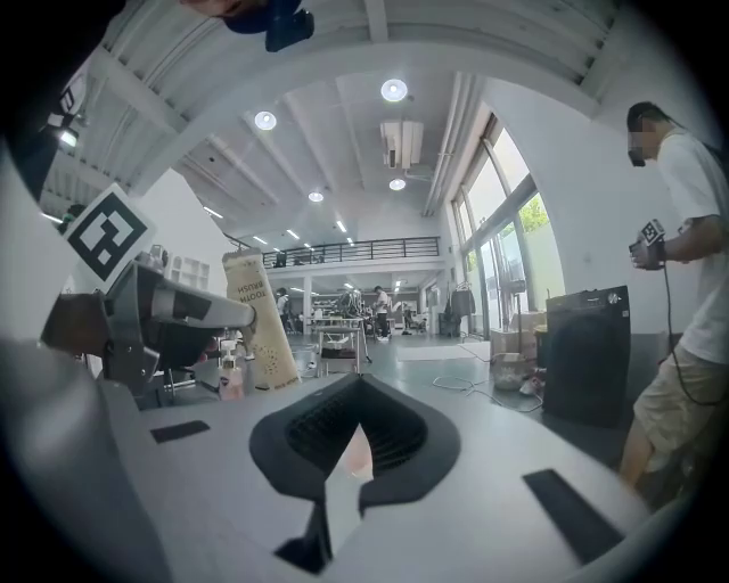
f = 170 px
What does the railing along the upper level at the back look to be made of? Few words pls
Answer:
Dark-painted metal, by the look of it
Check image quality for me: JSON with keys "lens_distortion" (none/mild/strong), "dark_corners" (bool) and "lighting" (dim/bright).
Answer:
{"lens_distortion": "strong", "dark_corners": true, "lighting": "bright"}
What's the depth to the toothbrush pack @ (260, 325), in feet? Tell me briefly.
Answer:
About 0.6 feet from the camera.
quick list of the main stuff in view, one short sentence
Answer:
There's a tan toothbrush packet, a pump bottle, a black-and-white square marker, a black cabinet-like box, tall windows, ceiling lights and a few people.
